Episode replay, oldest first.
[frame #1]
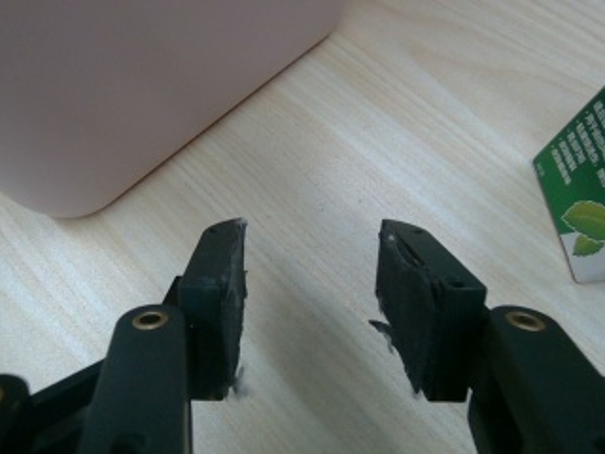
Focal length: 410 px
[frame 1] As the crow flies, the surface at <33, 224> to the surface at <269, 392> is 3.8 inches.
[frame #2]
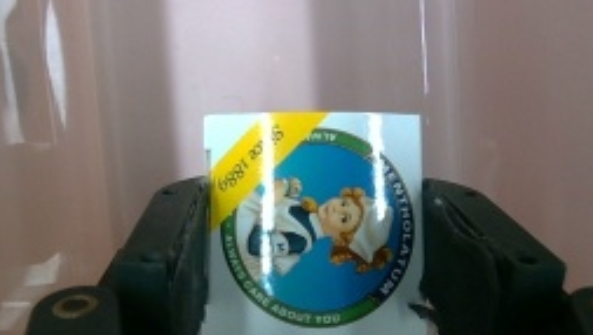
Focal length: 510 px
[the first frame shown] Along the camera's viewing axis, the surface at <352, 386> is 4.7 inches out.
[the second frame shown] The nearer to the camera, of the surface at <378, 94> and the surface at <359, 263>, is the surface at <359, 263>.
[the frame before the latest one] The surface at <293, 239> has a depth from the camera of 5.3 inches.
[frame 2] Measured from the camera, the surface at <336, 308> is 3.8 inches away.
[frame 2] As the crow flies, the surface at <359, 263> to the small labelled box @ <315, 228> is 0.4 inches.
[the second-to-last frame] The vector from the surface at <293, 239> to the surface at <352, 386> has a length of 1.9 inches.
